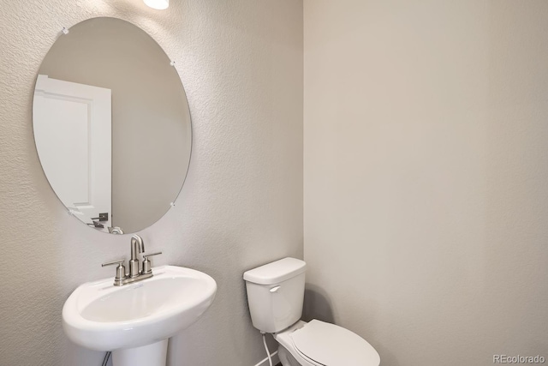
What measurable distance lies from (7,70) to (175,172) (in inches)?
25.7

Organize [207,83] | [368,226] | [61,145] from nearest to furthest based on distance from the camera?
[61,145] → [207,83] → [368,226]

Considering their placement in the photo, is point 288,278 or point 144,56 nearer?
point 144,56

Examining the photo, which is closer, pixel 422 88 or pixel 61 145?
pixel 61 145

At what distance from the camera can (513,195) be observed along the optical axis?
1.22 m

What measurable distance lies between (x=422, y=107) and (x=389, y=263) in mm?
920

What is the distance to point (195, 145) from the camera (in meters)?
1.34

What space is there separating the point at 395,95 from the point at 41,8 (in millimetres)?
1655

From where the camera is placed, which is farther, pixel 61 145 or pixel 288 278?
pixel 288 278

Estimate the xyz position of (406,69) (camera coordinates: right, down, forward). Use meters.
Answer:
(0.76, -0.65, 1.49)

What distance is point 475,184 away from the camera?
1.30m

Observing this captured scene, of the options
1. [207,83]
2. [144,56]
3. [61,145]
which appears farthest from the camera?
[207,83]

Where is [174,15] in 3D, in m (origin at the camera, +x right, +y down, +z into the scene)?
(-0.48, -0.80, 1.24)

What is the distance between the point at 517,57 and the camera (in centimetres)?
120

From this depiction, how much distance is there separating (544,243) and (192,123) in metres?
1.73

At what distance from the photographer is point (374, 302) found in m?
1.62

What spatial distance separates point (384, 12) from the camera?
5.12ft

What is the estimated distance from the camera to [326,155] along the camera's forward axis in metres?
1.84

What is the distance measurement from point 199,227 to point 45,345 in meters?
0.69

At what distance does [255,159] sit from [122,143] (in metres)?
0.73

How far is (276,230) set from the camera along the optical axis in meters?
1.76

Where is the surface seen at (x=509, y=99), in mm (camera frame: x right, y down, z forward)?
(1106, -395, 1223)

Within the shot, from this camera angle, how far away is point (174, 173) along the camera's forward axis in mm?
1258
